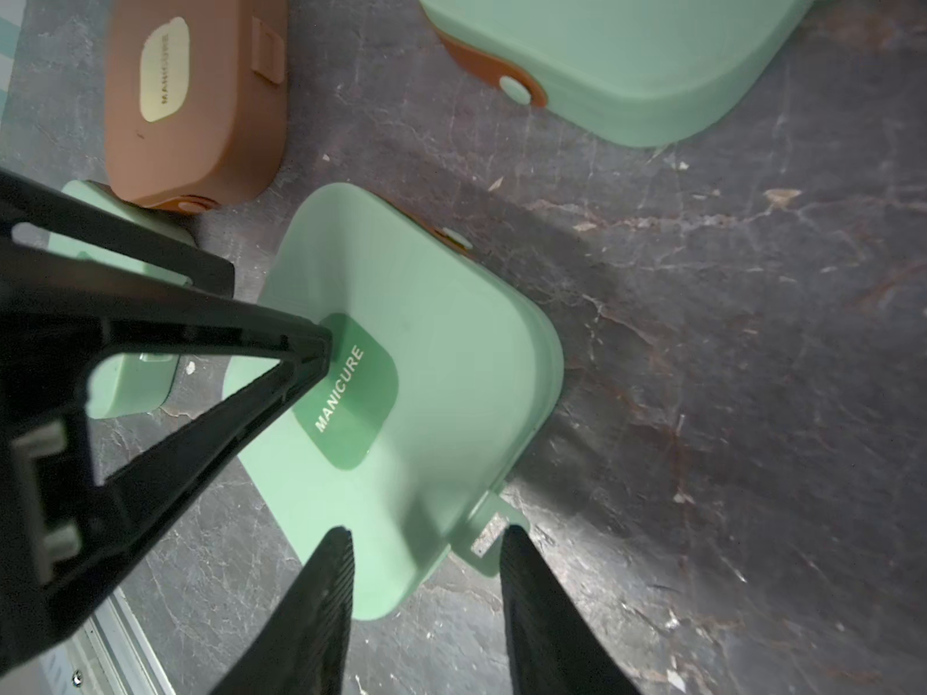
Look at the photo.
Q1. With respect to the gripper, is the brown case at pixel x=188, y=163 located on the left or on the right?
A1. left

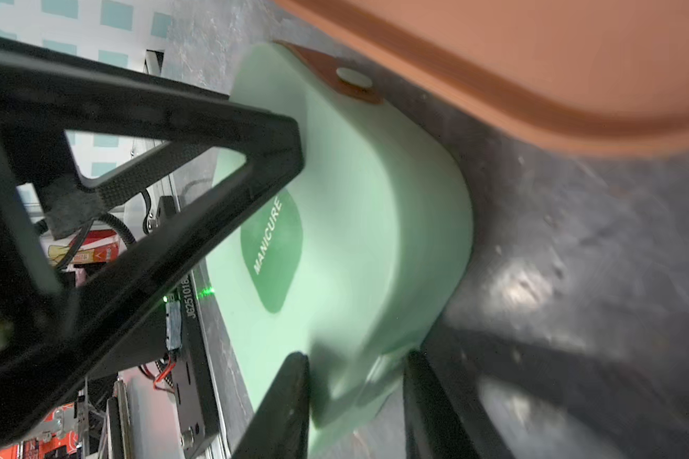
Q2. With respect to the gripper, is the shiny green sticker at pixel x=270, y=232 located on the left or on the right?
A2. left

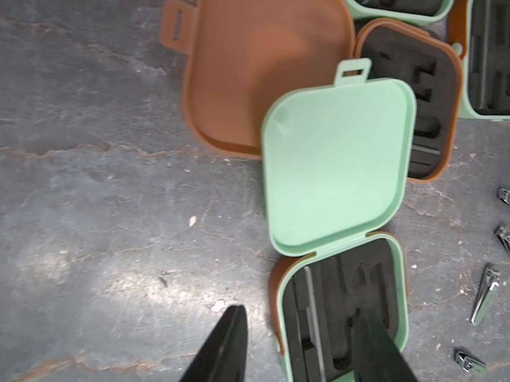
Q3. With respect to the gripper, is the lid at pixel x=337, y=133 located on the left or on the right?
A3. right

